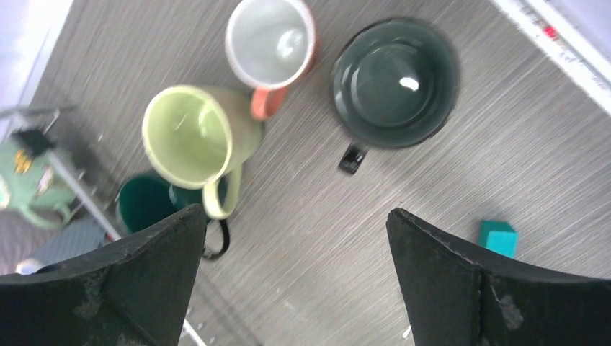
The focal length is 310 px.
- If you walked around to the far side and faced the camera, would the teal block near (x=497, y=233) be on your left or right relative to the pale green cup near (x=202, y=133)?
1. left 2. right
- 1
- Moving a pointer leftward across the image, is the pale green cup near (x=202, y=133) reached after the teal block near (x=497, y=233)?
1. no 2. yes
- 2
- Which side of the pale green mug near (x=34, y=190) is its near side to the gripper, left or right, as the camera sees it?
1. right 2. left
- 1
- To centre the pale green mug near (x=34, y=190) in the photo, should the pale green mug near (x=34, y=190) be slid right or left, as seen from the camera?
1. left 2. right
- 2
